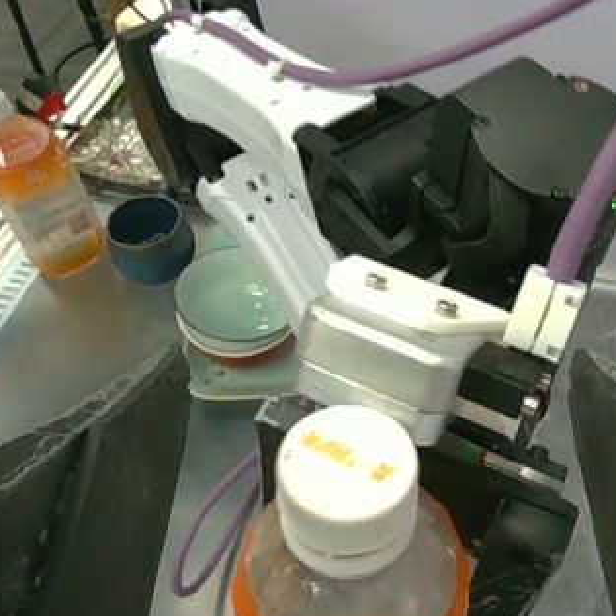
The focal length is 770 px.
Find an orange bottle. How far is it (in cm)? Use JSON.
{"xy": [22, 161], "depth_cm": 69.6}
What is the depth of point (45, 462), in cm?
9.2
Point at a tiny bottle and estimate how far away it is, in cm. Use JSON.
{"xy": [351, 577], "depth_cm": 16.4}
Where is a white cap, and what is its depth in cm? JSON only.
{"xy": [347, 464], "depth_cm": 15.7}
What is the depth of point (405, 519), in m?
0.157
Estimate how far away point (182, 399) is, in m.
0.144
